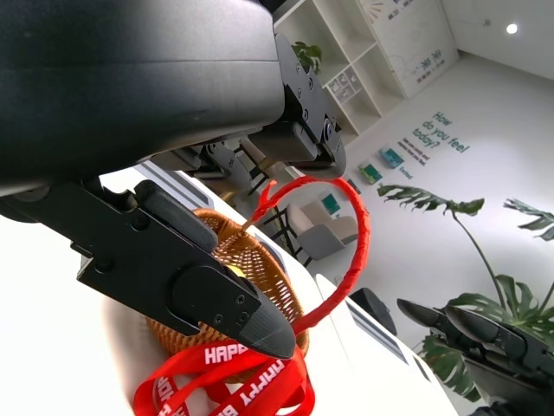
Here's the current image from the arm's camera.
Let me check the distance from point (48, 252) to the basket at (251, 260).
[A] 1.4 ft
[B] 0.8 ft
[C] 2.4 ft
[D] 4.4 ft
Answer: B
What's the range from the camera to the basket at (251, 260)?
[A] 1.5 ft
[B] 0.7 ft
[C] 0.2 ft
[D] 0.4 ft
Answer: A
From the camera's point of view, is point (510, 150) or point (48, 252) farther away?
[A] point (48, 252)
[B] point (510, 150)
Answer: B
Looking at this photo, what's the depth of point (344, 30)?
[A] 12.6 ft
[B] 26.1 ft
Answer: A
which is deeper point (310, 48) or point (11, 240)
[A] point (11, 240)
[B] point (310, 48)
Answer: B
I'd like the distance from the camera to point (389, 101).
[A] 13.9 ft
[B] 19.6 ft
[C] 39.0 ft
[D] 27.6 ft
Answer: A
